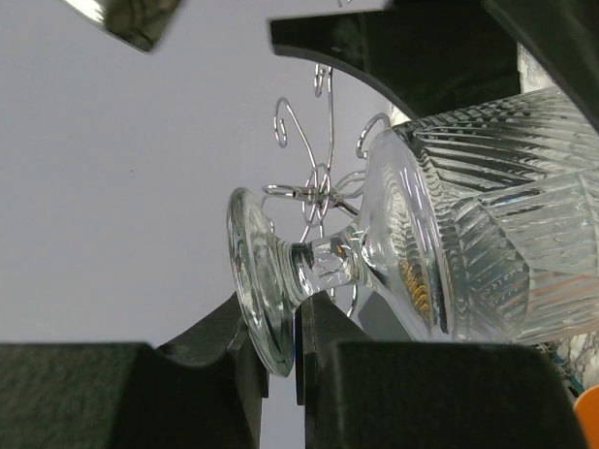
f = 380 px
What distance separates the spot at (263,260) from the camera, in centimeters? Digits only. 9.5
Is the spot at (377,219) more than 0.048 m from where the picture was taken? yes
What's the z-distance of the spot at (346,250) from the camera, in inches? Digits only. 4.1
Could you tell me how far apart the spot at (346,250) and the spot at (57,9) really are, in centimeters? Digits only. 73.7
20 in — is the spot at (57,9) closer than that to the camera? no
